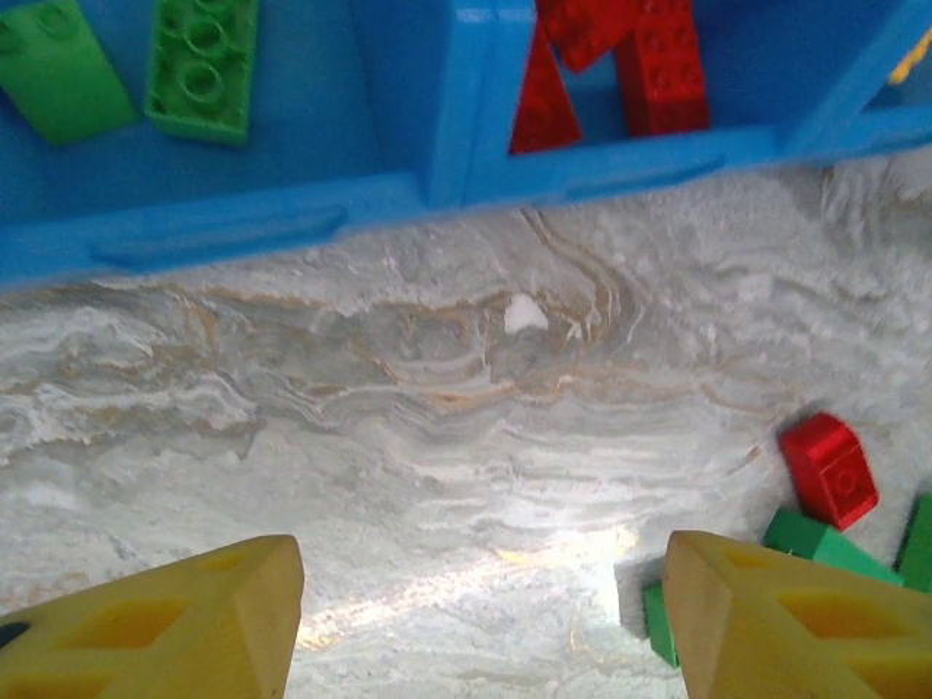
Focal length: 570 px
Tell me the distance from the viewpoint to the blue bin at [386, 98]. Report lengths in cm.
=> about 20.8 cm
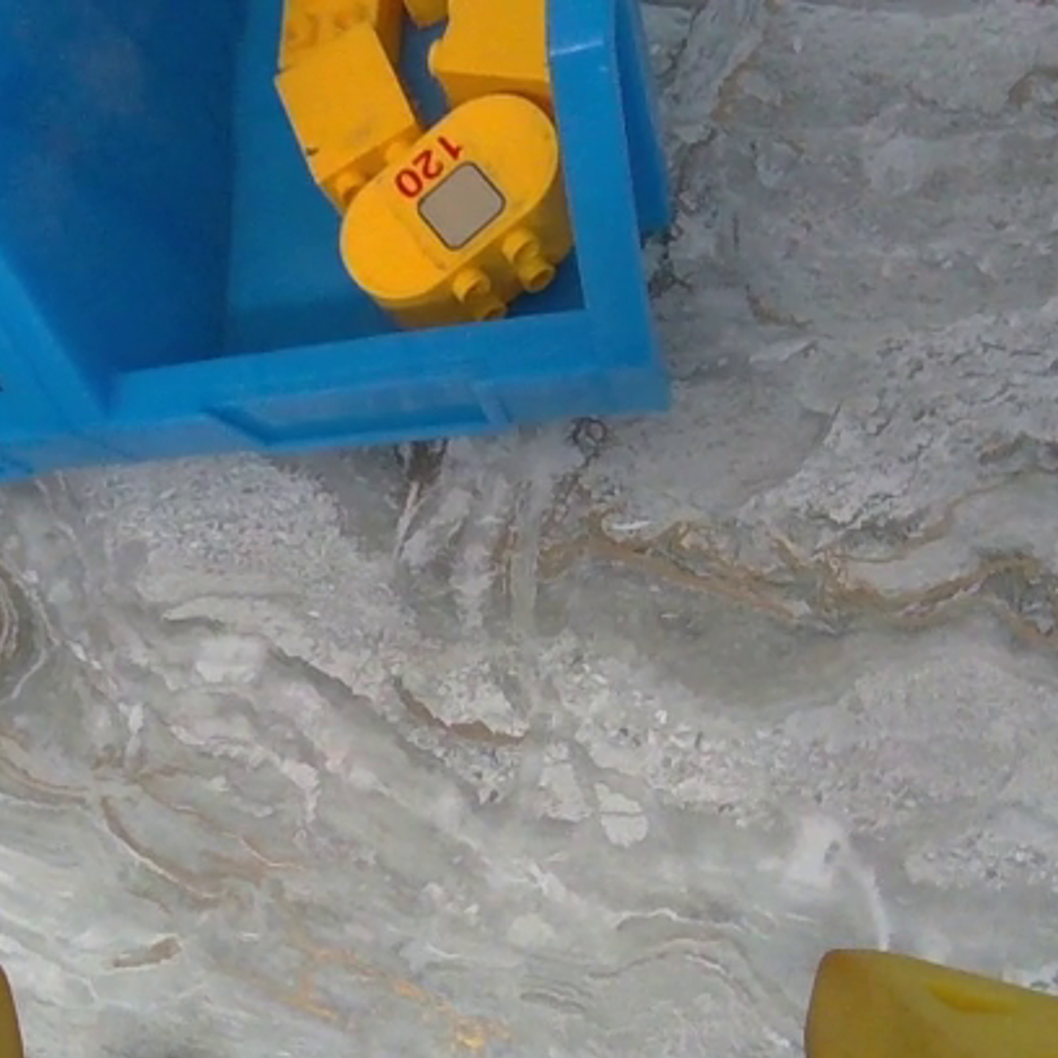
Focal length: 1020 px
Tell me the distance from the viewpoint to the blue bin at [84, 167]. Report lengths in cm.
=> about 26.2 cm
